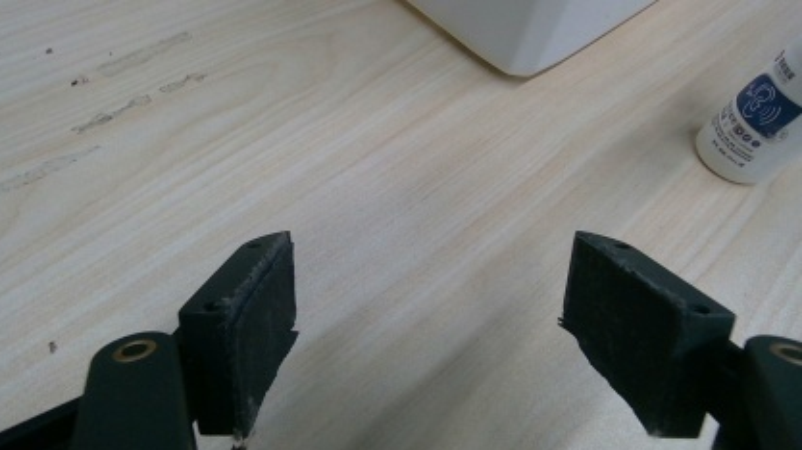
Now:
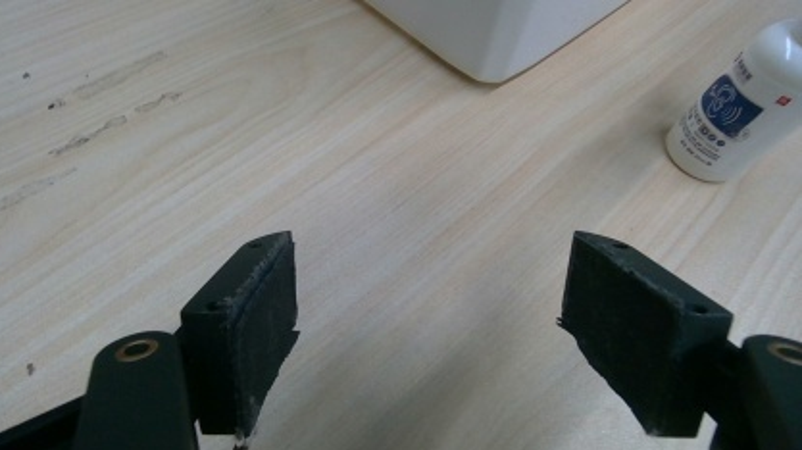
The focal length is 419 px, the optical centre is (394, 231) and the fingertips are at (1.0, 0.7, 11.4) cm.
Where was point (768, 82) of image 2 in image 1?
out of view
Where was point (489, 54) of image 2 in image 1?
[521, 47]
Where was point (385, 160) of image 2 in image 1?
[413, 149]
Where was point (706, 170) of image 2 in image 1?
[738, 171]
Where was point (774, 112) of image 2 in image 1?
out of view
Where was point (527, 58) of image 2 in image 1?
[559, 52]
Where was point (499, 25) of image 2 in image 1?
[535, 17]
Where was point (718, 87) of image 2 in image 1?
[755, 86]
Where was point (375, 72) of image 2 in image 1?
[404, 61]
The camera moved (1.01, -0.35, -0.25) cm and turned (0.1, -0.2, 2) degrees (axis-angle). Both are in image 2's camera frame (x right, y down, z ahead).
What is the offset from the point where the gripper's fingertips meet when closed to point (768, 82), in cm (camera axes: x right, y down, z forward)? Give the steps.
In image 1: out of view, so can't triangulate
Depth ≈ 13.0 cm
Right of the camera = (x - centre x) · depth / focal length = (768 - 394) · 13.0 / 419 = 11.6 cm
Down from the camera = (y - centre y) · depth / focal length = (82 - 231) · 13.0 / 419 = -4.6 cm
From the fingertips = (right, down, depth) - fingertips = (11.6, -4.6, 13.0) - (1.0, 0.7, 11.4) = (10.6, -5.3, 1.6) cm
Between the fingers? no
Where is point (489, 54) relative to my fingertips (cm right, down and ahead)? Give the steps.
In image 1: (521, 47)
Lens distortion: small
Without the rotation = (521, 47) rotated by (-0.1, 0.2, -2) degrees = (516, 43)
Shift in x = 516 - 489 = 27 px
Pixels from centre = 516 - 394 = 122 px
Depth = (focal length · move right - pixels from centre · move ahead) / shift = (419 · 1.01 - 122 · (-0.25)) / 27 = (423.19 - (-30.5)) / 27 = 453.69 / 27 = 16.8 cm
Right of the camera = (x - centre x) · depth / focal length = (489 - 394) · 16.8 / 419 = 3.8 cm
Down from the camera = (y - centre y) · depth / focal length = (54 - 231) · 16.8 / 419 = -7.1 cm
From the fingertips = (right, down, depth) - fingertips = (3.8, -7.1, 16.8) - (1.0, 0.7, 11.4) = (2.8, -7.8, 5.4) cm
Between the fingers? no
